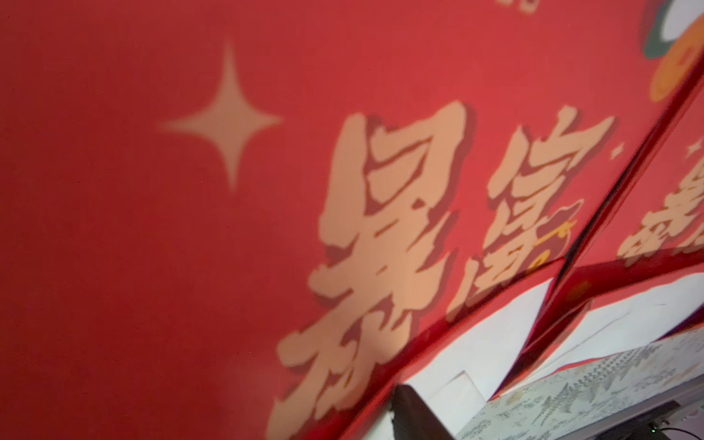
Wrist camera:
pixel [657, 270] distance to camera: 21.0 cm.
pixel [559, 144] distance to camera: 10.4 cm.
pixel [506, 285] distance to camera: 13.5 cm.
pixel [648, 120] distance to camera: 12.1 cm.
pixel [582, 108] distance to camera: 10.1 cm.
